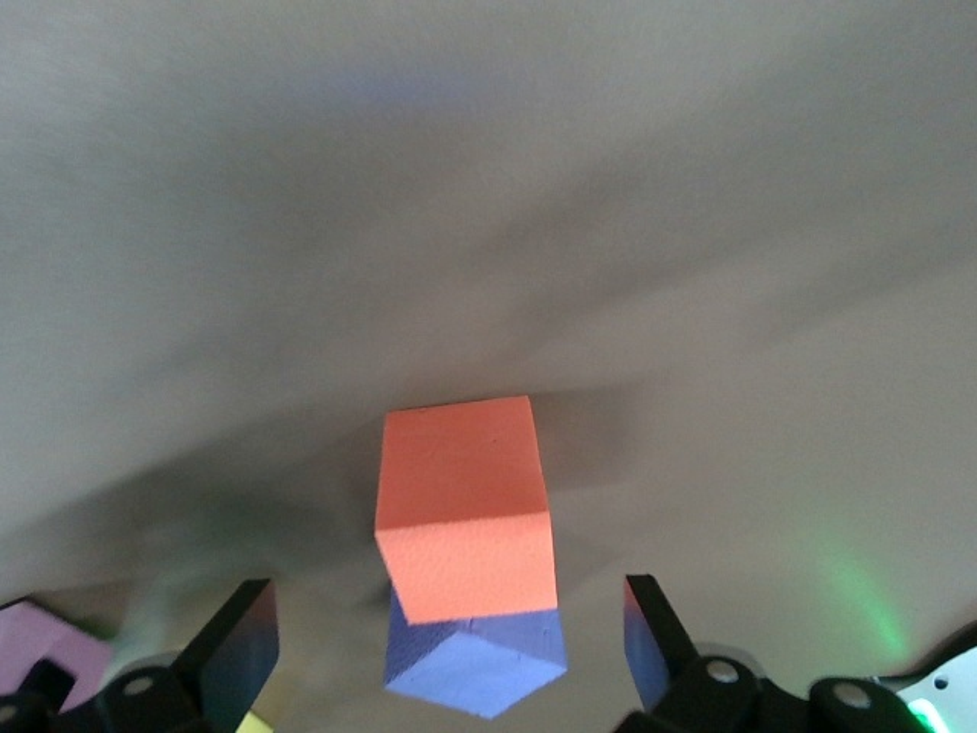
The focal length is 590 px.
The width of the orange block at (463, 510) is 6 centimetres.
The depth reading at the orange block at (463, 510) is 20 centimetres.
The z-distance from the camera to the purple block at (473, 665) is 26 centimetres.
